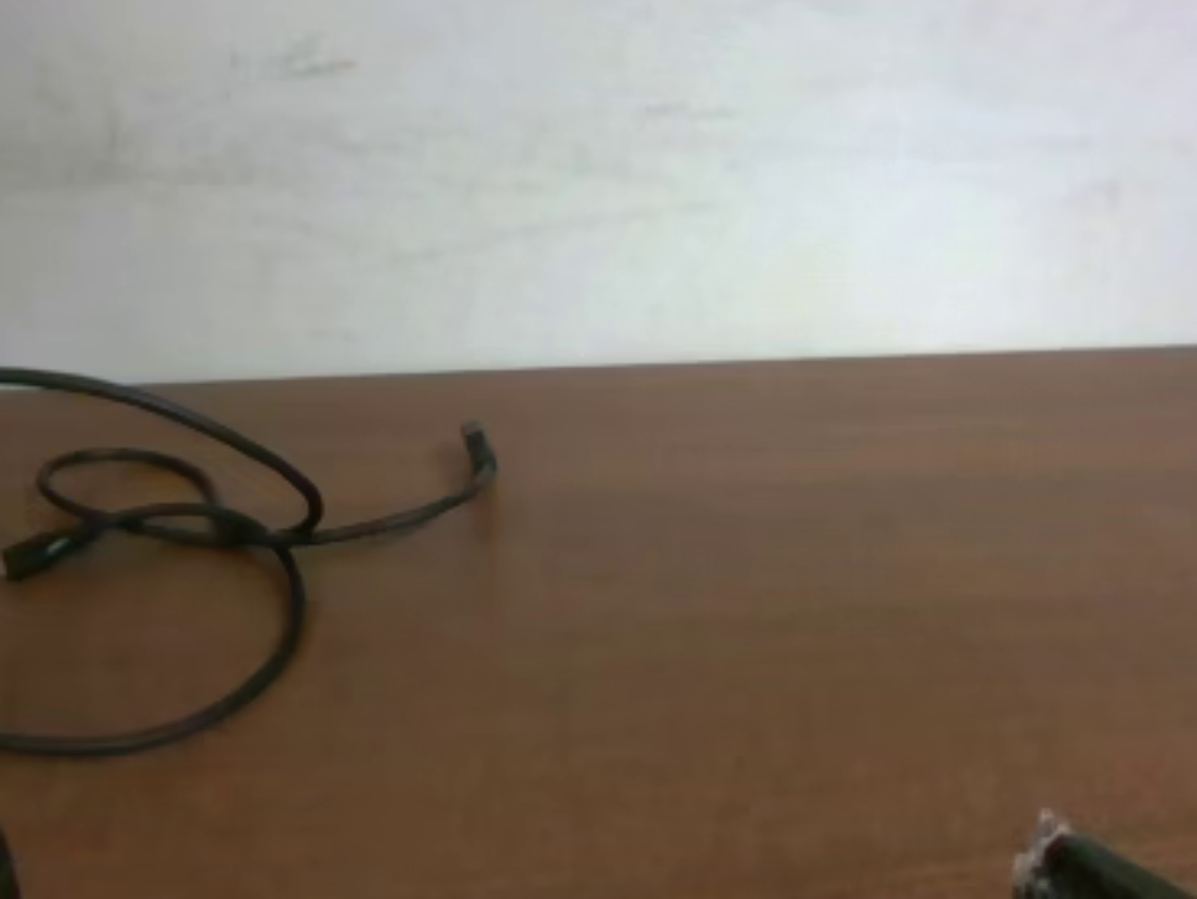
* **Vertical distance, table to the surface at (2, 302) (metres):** 0.05
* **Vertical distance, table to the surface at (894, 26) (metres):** 0.19
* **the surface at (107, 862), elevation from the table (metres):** 0.00
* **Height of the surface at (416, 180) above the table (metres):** 0.11
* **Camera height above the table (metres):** 0.25
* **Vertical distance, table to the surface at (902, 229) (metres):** 0.08
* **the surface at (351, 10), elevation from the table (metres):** 0.20
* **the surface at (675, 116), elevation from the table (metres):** 0.14
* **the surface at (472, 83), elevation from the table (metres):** 0.16
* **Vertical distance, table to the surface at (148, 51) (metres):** 0.18
